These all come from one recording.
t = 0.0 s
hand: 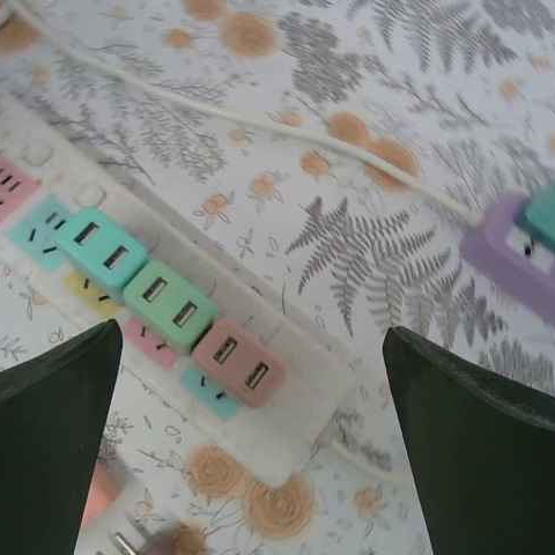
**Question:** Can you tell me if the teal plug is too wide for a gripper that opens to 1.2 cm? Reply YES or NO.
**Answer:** YES

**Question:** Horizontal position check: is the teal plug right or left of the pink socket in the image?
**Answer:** left

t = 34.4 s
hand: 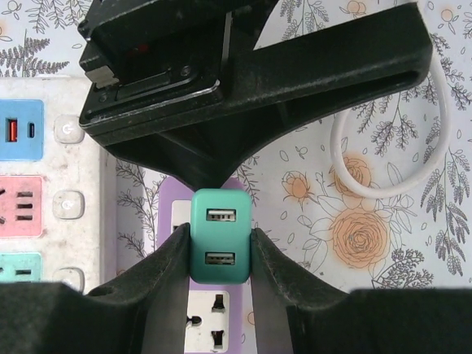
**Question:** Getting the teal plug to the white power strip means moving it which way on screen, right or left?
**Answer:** left

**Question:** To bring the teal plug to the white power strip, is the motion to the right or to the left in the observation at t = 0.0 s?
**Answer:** right

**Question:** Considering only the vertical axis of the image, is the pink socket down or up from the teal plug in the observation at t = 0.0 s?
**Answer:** down

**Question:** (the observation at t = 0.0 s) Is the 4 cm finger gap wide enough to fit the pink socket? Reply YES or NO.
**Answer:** YES

